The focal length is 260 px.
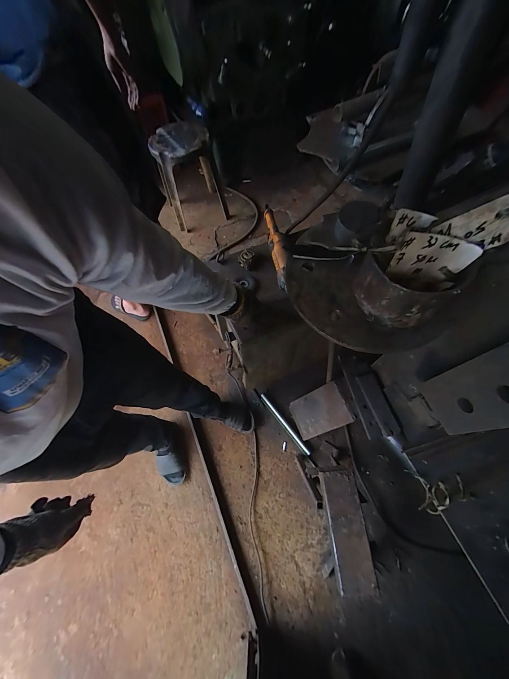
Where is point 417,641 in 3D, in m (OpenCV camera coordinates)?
(0.518, 0.956, 0.812)

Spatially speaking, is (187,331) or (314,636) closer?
(314,636)

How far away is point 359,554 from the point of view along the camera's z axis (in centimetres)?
67.9

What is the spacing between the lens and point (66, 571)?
1.029 m

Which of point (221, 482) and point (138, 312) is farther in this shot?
point (138, 312)

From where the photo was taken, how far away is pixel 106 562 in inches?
39.65

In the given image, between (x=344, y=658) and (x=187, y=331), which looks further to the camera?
(x=187, y=331)

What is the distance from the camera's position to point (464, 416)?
20.40 inches

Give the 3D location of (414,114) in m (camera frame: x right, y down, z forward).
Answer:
(0.394, -0.555, 0.631)

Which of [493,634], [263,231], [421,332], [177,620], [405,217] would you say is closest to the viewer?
[405,217]

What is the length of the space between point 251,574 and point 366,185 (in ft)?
4.083

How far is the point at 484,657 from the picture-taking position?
2.431ft

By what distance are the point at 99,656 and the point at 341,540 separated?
0.990m

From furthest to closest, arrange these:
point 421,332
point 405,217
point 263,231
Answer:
point 263,231 → point 421,332 → point 405,217

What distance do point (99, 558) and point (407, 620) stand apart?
113.5cm

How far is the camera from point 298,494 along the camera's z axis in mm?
1012

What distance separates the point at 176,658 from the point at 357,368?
116.9cm

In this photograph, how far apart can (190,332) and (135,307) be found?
0.307 meters

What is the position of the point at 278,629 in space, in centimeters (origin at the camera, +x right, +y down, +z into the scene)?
(7.8, 93.7, 82.7)

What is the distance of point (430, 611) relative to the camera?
2.762 feet

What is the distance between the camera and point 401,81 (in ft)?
1.952

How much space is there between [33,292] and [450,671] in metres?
1.368

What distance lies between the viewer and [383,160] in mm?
574
